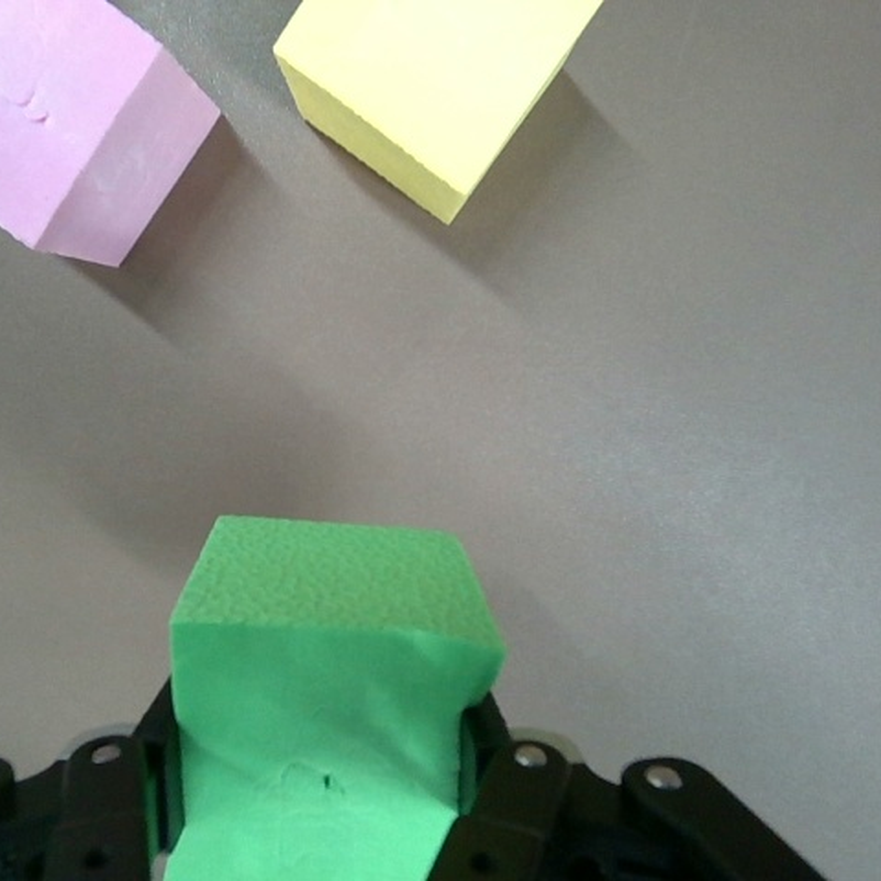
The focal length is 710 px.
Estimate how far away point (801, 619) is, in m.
0.256
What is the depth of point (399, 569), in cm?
15.0
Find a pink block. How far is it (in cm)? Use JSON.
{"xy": [44, 109], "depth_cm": 18.1}
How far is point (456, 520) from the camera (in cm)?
25.5
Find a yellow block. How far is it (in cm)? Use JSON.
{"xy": [419, 87], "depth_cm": 17.6}
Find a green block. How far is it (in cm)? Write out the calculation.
Position in the image: (334, 646)
Opposite edges: (175, 698), (469, 704)
Span in the image = √((469 - 175)² + (704 - 698)²) = 294 px
Physical span ≈ 5.2 cm
Distance from the camera = focal length × physical span / span in the image = 710 × 5.2 / 294 = 12.6 cm
